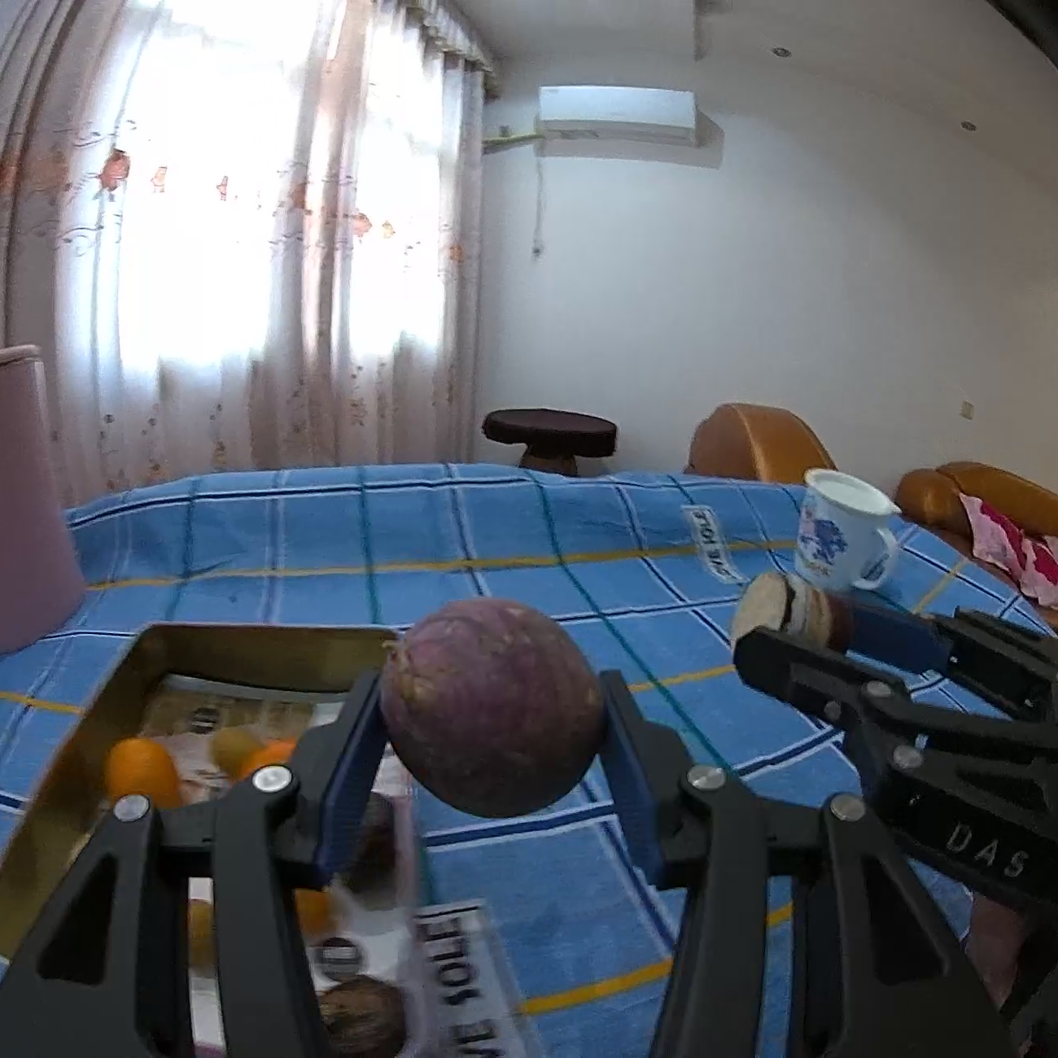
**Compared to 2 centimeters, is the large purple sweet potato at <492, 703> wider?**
Yes.

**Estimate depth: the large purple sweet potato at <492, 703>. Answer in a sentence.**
The camera sees the large purple sweet potato at <492, 703> at a depth of 0.086 meters.

